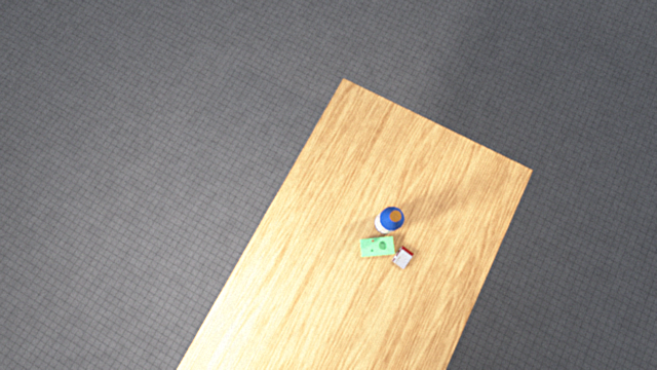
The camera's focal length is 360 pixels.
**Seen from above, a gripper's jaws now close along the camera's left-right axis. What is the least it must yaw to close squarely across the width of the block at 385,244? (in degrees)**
88°

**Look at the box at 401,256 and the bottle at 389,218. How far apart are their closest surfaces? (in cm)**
5.4 centimetres

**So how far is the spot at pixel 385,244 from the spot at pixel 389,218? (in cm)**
17.5 centimetres

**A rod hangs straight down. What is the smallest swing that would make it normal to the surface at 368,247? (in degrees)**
2°

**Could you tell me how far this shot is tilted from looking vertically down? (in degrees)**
11°

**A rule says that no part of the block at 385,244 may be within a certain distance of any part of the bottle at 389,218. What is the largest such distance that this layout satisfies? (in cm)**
1.2 centimetres

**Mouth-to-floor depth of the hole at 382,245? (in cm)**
1.3 centimetres

